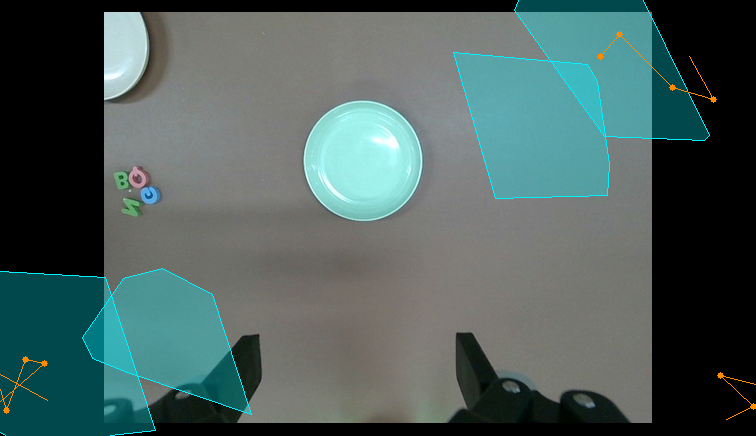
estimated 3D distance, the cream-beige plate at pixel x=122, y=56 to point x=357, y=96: 40.6 cm
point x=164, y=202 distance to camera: 61.1 cm
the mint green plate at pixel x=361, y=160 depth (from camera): 57.2 cm
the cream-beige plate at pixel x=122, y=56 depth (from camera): 55.9 cm
